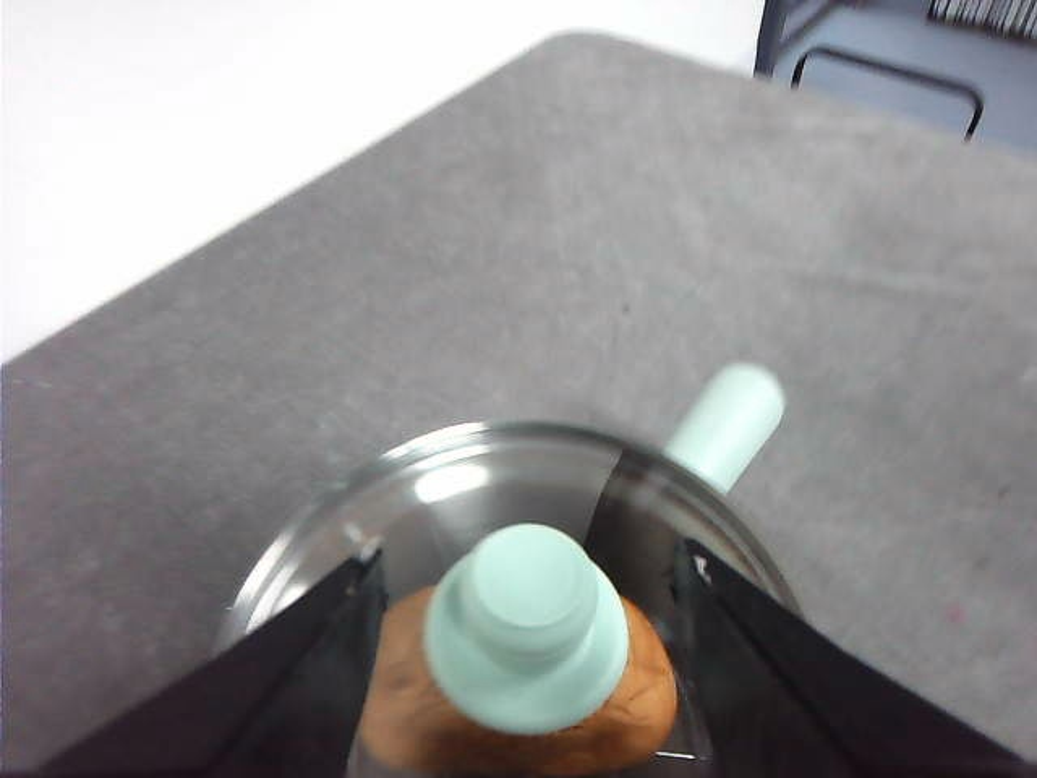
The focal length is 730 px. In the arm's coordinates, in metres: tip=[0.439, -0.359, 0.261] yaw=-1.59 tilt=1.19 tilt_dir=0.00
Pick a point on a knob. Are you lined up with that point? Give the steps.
Knob: pixel (529, 624)
Going straight down, the gripper lands at: (549, 736)
Offset right in the image ~ -0.003 m
Offset up in the image ~ 0.014 m
Image right, in the arm's axes = (cos(yaw), sin(yaw)) = (cos(-1.59), sin(-1.59)) = (-0.019, -1.000)
Image up, in the arm's axes = (-sin(yaw), cos(yaw)) = (1.000, -0.019)
Move = offset right * image right + offset up * image up = -0.003 * (-0.019, -1.000) + 0.014 * (1.000, -0.019) = (0.014, 0.003) m
Goal = tip + move = (0.439, -0.359) + (0.014, 0.003) = (0.453, -0.356) m
Length of the move = sqrt(0.014**2 + 0.003**2) = 0.014 m
Lined up (within 0.02 m)? 0.014 < 0.02, so yes
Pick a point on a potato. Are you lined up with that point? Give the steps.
Potato: pixel (639, 702)
Going straight down, the gripper lands at: (549, 736)
Offset right in the image ~ 0.023 m
Offset up in the image ~ 0.016 m
Image right, in the arm's axes = (cos(yaw), sin(yaw)) = (cos(-1.59), sin(-1.59)) = (-0.019, -1.000)
Image up, in the arm's axes = (-sin(yaw), cos(yaw)) = (1.000, -0.019)
Move = offset right * image right + offset up * image up = 0.023 * (-0.019, -1.000) + 0.016 * (1.000, -0.019) = (0.016, -0.023) m
Goal = tip + move = (0.439, -0.359) + (0.016, -0.023) = (0.455, -0.382) m
Length of the move = sqrt(0.016**2 + (-0.023)**2) = 0.028 m
Lined up (within 0.02 m)? 0.028 >= 0.02, so no
